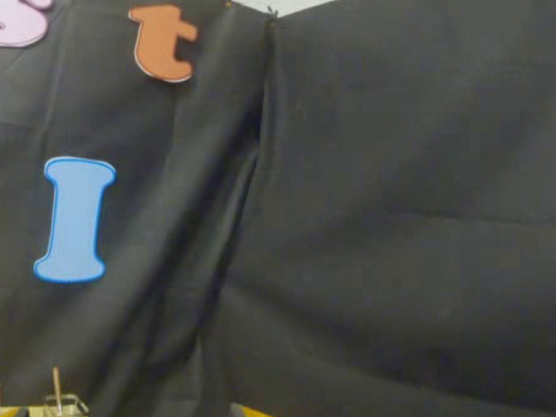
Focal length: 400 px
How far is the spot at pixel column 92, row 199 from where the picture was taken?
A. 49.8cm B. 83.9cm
B
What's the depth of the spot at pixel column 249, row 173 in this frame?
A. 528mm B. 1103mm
B
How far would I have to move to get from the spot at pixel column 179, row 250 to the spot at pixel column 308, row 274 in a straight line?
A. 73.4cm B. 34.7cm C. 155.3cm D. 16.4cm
B
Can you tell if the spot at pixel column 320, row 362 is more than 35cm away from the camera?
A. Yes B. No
A
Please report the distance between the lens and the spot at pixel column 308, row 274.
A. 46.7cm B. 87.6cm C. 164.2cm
B
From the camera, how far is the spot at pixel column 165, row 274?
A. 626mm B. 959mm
B
